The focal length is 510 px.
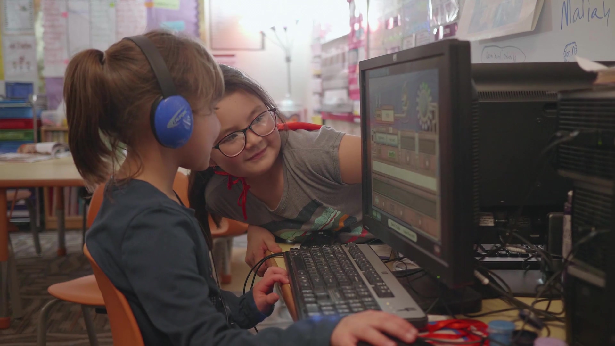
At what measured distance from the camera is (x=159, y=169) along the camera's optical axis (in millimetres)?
865

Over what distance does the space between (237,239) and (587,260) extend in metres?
3.47

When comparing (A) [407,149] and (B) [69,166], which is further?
(B) [69,166]

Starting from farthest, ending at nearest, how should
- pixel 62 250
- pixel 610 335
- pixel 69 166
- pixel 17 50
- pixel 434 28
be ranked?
pixel 17 50 > pixel 62 250 > pixel 69 166 > pixel 434 28 > pixel 610 335

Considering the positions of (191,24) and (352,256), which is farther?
(191,24)

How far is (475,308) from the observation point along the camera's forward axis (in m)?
0.74

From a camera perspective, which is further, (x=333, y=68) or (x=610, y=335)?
(x=333, y=68)

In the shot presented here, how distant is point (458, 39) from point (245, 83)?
2.23ft

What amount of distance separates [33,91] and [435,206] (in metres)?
4.37

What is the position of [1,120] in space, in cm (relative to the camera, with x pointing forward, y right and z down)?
(394, -237, -41)

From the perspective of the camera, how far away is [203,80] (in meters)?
0.88

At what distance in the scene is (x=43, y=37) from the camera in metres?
4.23

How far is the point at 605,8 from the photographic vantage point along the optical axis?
117 cm

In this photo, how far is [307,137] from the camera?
4.52 ft

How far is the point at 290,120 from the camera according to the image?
14.4ft

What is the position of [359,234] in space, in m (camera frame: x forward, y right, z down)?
(1.26, 0.13, 0.15)

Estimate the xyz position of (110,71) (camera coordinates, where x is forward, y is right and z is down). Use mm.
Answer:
(805, -312, -160)

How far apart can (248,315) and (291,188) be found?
1.23 feet

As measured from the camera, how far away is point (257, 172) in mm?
1224

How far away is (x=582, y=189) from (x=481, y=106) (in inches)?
11.6

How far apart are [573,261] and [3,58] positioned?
15.5 feet

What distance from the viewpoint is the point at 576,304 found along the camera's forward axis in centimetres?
60

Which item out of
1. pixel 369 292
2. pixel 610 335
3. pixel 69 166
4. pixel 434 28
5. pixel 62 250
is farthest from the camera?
pixel 62 250
